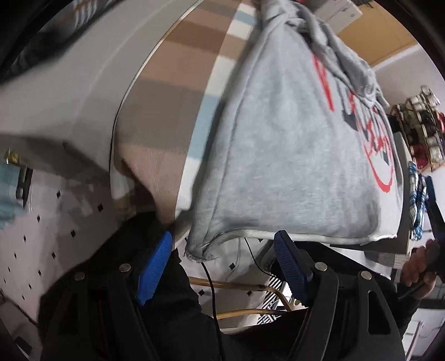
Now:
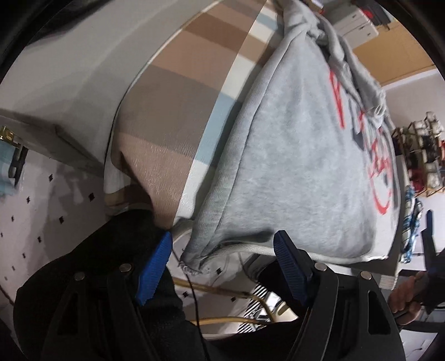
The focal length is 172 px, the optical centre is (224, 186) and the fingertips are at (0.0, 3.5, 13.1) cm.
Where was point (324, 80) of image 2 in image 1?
[308, 67]
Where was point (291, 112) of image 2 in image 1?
[275, 102]
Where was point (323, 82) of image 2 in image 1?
[307, 68]
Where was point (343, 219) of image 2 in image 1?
[342, 199]
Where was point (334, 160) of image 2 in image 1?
[325, 142]
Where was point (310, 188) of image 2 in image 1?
[302, 171]
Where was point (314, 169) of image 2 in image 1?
[305, 153]
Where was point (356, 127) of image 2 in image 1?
[347, 108]
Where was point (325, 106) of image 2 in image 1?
[311, 92]
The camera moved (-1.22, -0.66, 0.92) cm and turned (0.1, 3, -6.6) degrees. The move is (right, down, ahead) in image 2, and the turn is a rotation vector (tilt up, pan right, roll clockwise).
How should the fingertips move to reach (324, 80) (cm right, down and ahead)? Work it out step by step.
In image 1: (308, 67)
Lens distortion: too large to triangulate
Estimated depth ≈ 17.8 cm
Right of the camera ≈ 14.3 cm
Down from the camera ≈ -15.2 cm
From the fingertips = (right, down, depth) − fingertips = (14.3, -15.2, 17.8) − (0.0, 3.5, 13.1) = (14.3, -18.7, 4.7) cm
If I closed now, would that point be between the fingertips? no
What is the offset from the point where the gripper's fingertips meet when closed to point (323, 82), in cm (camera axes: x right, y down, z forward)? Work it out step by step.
In image 1: (307, 68)
Lens distortion: too large to triangulate
Estimated depth ≈ 17.5 cm
Right of the camera ≈ 13.8 cm
Down from the camera ≈ -14.7 cm
From the fingertips = (right, down, depth) − fingertips = (13.8, -14.7, 17.5) − (0.0, 3.5, 13.1) = (13.8, -18.2, 4.4) cm
If I closed now, would that point be between the fingertips? no
